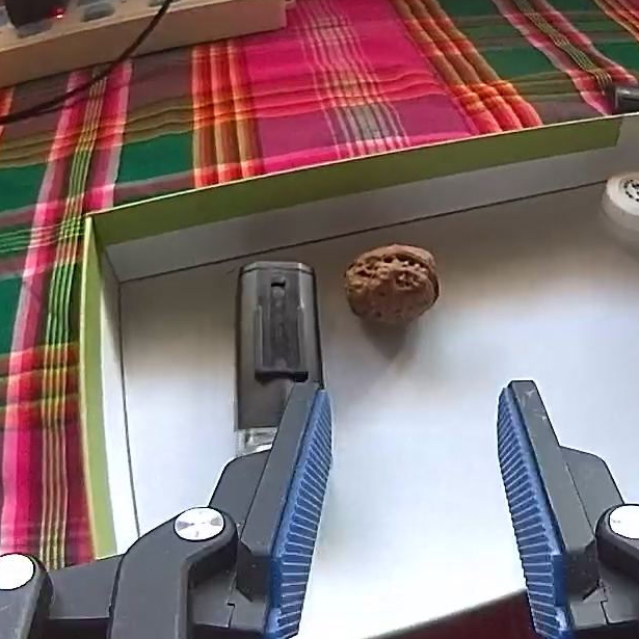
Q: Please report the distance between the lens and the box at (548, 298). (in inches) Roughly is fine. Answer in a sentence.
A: The estimated depth of the box at (548, 298) from the camera is 9 in.
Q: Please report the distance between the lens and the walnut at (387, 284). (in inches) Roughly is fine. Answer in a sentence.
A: The estimated depth of the walnut at (387, 284) from the camera is 8 in.
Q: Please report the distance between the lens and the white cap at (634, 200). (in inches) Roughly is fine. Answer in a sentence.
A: The estimated depth of the white cap at (634, 200) from the camera is 9 in.
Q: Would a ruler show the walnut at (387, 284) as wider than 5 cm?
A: Nope
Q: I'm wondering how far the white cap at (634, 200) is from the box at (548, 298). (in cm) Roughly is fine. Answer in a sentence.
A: Taking depth into account, the box at (548, 298) and the white cap at (634, 200) are 5 cm apart.
